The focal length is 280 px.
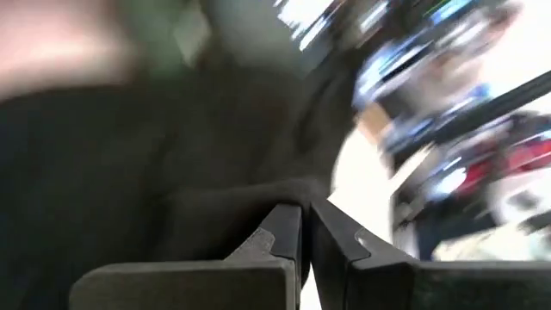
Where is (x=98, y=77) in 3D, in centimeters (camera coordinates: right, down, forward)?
(-17.8, -7.9, 27.4)

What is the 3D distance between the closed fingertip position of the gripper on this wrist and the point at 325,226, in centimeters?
3.4

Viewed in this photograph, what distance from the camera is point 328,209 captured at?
8.7 cm

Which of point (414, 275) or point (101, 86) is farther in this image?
point (101, 86)

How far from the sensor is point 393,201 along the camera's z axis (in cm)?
67.7

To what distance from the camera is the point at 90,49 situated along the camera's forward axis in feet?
0.927

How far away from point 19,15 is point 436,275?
361 mm

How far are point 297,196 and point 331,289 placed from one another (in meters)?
0.035

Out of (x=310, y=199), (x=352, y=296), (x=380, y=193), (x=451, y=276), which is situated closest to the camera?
(x=451, y=276)

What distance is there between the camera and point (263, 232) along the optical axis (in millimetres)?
72

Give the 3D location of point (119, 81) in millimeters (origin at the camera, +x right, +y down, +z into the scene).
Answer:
(-165, -79, 287)

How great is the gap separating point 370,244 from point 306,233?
30 millimetres

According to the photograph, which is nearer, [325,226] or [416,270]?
[416,270]

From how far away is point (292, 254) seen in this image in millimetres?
61

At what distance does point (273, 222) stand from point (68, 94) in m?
0.265

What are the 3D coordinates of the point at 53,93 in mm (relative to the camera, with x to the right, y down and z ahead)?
(-196, -56, 241)

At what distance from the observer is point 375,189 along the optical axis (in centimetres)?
63.4

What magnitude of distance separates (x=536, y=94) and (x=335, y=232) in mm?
760

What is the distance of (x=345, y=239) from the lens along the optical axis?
67 mm

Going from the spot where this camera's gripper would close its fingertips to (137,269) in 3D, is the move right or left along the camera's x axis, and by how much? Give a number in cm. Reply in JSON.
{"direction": "left", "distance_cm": 2.8}

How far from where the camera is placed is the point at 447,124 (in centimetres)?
68.7

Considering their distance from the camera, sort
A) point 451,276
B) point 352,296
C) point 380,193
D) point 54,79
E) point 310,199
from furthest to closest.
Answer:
point 380,193
point 54,79
point 310,199
point 352,296
point 451,276

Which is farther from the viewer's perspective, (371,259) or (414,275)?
(371,259)

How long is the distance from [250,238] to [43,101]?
10.27 inches

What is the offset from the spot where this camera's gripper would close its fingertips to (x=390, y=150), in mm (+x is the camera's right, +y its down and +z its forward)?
(309, -41, 679)

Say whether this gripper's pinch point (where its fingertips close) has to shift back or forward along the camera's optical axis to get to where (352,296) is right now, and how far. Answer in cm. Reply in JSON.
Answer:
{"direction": "back", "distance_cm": 5.3}

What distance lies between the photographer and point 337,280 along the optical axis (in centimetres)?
6.6
